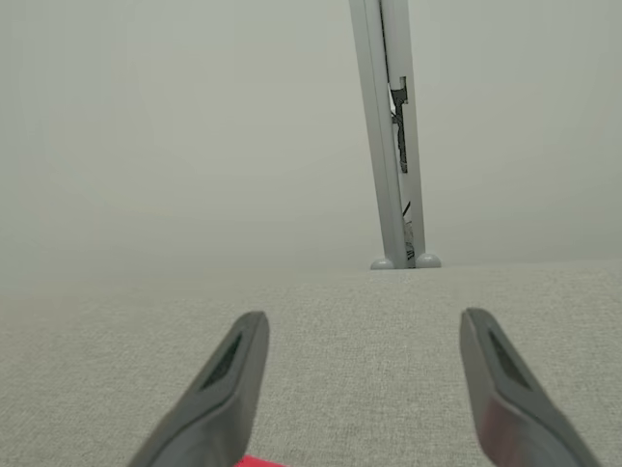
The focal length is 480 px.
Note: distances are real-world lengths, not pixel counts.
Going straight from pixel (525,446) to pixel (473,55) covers 0.620m.
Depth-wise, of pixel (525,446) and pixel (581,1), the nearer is pixel (525,446).
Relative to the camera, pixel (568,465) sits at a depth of 0.061m.
